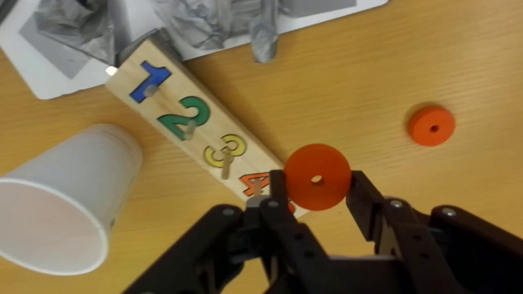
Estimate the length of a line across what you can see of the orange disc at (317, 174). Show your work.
Actual size ~ 3.6 cm
Opposite edges: (313, 143), (323, 210)
Size in the image = sqrt((323 - 313)**2 + (210 - 143)**2) = 68 px
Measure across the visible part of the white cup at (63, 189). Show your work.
Actual size ~ 11.4 cm
Opposite edges: (33, 270), (86, 129)
Size in the image = sqrt((86 - 33)**2 + (270 - 129)**2) = 151 px
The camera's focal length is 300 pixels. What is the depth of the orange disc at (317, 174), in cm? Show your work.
Depth = focal length * actual size / size in the image = 300 * 3.6 / 68 = 15.9 cm
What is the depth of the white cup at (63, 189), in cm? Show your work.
Depth = focal length * actual size / size in the image = 300 * 11.4 / 151 = 22.6 cm
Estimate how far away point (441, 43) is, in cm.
22.7
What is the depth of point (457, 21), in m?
0.22
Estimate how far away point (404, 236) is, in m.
0.10
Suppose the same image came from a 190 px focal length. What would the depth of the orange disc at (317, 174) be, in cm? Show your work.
Depth = focal length * actual size / size in the image = 190 * 3.6 / 68 = 10.1 cm
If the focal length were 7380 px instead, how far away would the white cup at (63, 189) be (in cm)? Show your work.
Depth = focal length * actual size / size in the image = 7380 * 11.4 / 151 = 557.2 cm
